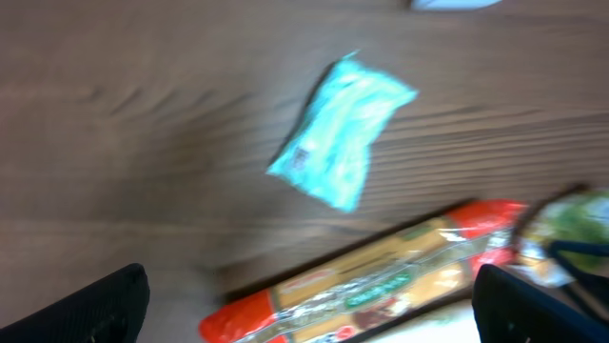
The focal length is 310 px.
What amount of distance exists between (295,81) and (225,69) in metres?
0.06

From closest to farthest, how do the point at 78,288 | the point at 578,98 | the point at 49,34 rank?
the point at 49,34, the point at 78,288, the point at 578,98

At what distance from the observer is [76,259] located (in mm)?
282

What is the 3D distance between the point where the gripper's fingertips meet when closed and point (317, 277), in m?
0.20

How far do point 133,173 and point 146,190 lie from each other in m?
0.02

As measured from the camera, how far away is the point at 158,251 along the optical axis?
0.955 feet

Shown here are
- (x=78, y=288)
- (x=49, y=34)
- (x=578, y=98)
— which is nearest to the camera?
(x=49, y=34)

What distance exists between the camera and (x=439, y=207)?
1.070 ft

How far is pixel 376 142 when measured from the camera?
1.013 feet

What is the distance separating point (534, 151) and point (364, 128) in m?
0.20

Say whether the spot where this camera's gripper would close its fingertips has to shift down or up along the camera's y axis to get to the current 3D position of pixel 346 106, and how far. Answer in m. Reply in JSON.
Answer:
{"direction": "up", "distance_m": 0.092}

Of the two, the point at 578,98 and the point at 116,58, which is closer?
the point at 116,58

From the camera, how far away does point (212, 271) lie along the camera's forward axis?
0.985 feet

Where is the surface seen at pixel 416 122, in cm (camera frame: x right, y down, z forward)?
(11.2, -5.1, 31.2)

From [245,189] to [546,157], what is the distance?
12.91 inches

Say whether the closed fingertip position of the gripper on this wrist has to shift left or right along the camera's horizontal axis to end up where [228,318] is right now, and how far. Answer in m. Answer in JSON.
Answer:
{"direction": "left", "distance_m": 0.065}

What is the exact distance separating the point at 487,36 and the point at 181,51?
30.1 centimetres

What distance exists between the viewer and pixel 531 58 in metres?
0.32

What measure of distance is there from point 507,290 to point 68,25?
34.8 cm

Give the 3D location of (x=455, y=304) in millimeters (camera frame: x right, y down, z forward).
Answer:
(160, 141, 327)

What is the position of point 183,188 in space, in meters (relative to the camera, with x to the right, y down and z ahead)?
(-0.114, 0.015, 0.288)

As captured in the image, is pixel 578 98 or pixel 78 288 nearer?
pixel 78 288

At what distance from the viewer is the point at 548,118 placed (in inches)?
13.09

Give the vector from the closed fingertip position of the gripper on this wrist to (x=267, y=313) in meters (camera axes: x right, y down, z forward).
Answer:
(-0.032, 0.088, 0.169)

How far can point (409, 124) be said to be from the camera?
0.31m

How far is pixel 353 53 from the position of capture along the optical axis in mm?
296

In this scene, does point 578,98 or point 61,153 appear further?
point 578,98
